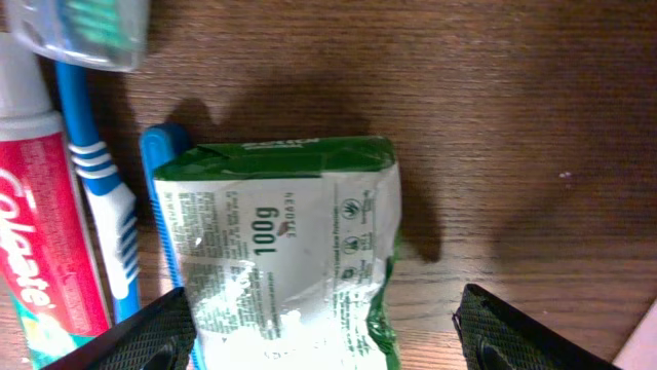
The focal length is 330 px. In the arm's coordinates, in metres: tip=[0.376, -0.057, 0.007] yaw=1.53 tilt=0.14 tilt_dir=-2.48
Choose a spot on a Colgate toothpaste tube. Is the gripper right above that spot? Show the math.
Colgate toothpaste tube: at (46, 253)
Where the gripper would land: (325, 303)
Error right in the picture ~ -0.081 m
Error up in the picture ~ 0.013 m
Picture right, in the arm's axes = (cos(yaw), sin(yaw)) = (cos(1.53), sin(1.53)) = (0.041, 0.999)
Picture up, in the arm's axes = (-sin(yaw), cos(yaw)) = (-0.999, 0.041)
Move = error right * picture right + error up * picture up = -0.081 * (0.041, 0.999) + 0.013 * (-0.999, 0.041) = (-0.016, -0.080) m
Target = tip + move = (0.376, -0.057) + (-0.016, -0.080) = (0.360, -0.137) m
Distance to move = sqrt((-0.016)**2 + (-0.080)**2) = 0.082 m
Lined up (within 0.02 m)? 0.082 >= 0.02, so no
